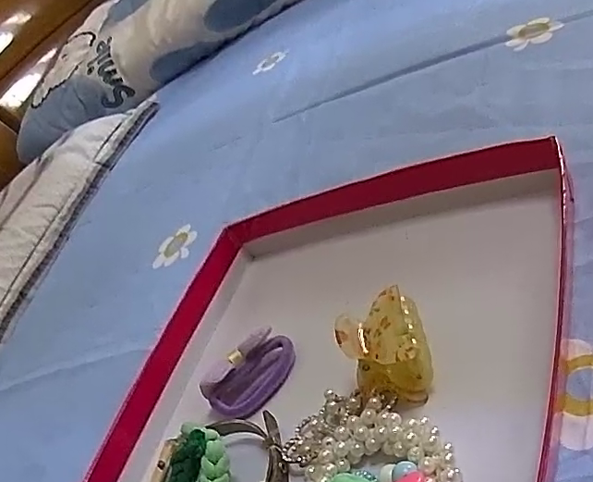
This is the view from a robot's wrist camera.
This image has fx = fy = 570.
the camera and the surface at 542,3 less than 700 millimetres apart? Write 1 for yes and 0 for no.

1

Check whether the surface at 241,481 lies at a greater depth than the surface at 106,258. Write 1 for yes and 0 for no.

0

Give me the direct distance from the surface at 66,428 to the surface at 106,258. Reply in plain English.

I'd say 213 millimetres.

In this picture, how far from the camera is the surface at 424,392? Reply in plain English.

About 208 millimetres.

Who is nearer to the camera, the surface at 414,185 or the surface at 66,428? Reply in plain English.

Going with the surface at 414,185.

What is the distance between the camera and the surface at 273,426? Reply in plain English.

Maybe 237 millimetres.

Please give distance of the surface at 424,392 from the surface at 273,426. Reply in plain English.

That's roughly 70 millimetres.

